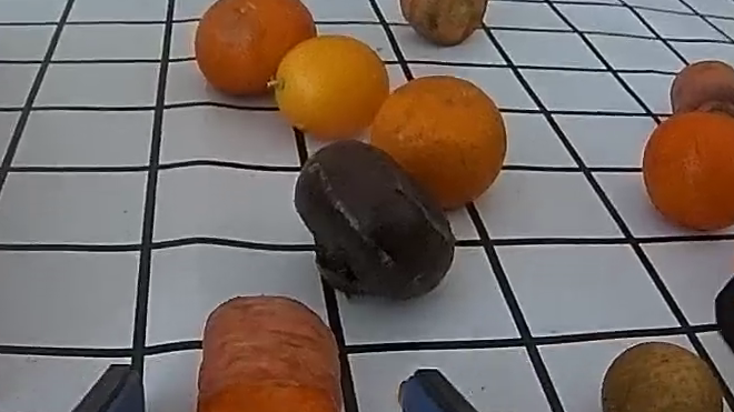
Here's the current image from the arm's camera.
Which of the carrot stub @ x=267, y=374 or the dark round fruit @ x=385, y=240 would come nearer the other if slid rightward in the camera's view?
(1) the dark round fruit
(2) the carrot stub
2
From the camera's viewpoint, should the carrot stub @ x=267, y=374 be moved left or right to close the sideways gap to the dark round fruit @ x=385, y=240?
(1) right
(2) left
1
